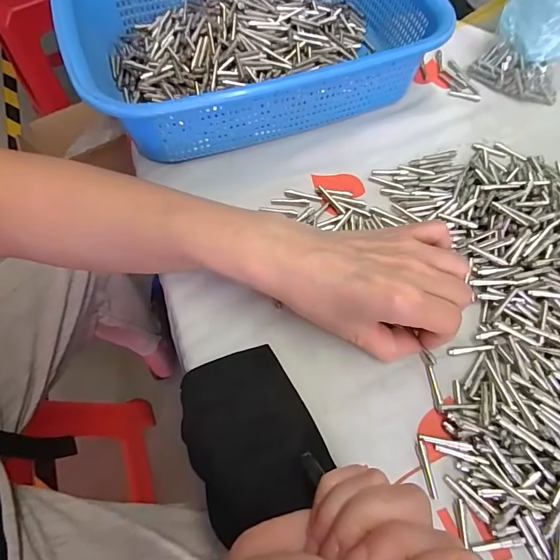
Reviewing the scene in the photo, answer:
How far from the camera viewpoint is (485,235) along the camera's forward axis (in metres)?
0.27

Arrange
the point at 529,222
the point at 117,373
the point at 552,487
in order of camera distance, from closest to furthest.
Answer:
the point at 552,487
the point at 529,222
the point at 117,373

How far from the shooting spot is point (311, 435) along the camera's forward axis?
228mm

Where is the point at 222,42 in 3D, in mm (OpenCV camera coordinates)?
(-50, -215, 349)

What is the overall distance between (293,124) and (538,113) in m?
0.23

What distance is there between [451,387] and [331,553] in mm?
132

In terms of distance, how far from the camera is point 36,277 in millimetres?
556

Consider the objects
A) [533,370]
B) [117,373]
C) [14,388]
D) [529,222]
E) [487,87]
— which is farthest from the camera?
[117,373]

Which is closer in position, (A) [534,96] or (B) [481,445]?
(B) [481,445]

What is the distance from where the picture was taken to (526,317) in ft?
0.82

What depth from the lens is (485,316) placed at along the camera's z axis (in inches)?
10.13

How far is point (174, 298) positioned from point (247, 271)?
0.07 meters

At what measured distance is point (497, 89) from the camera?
1.126ft

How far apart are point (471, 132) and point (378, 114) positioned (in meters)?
0.08

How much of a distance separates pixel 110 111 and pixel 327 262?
164 mm

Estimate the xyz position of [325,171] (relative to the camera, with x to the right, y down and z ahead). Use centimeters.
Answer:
(3.8, -8.9, 31.0)

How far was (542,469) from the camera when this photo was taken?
0.21 m

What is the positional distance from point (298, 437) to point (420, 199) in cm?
19.3

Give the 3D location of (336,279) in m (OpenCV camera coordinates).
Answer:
(0.031, -0.001, 0.210)

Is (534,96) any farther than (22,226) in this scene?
Yes

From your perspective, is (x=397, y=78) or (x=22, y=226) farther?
(x=397, y=78)

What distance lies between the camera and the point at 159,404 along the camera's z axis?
3.165 feet

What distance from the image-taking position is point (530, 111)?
33.7 centimetres
